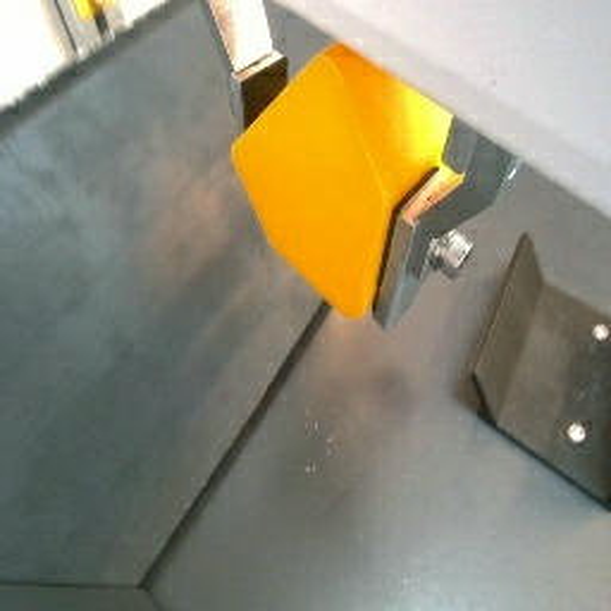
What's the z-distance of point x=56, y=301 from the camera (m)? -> 0.215
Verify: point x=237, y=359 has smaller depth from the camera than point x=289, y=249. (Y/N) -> N.
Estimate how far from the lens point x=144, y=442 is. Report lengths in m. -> 0.234
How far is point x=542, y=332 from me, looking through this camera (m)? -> 0.296
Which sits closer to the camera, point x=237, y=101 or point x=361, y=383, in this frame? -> point x=237, y=101
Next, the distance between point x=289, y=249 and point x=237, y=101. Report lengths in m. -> 0.046
